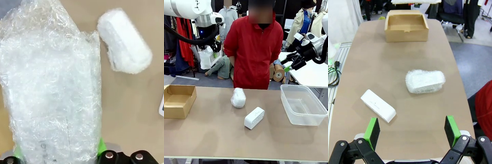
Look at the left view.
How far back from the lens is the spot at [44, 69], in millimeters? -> That's 89 mm.
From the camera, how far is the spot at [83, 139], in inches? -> It's about 4.0 in away.
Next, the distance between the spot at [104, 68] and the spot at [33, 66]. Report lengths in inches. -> About 16.3 in.
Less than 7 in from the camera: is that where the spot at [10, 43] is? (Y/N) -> Y
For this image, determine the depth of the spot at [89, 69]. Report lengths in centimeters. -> The camera is 9.1 cm from the spot at [89, 69].
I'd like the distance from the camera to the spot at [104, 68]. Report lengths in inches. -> Its depth is about 19.4 in.
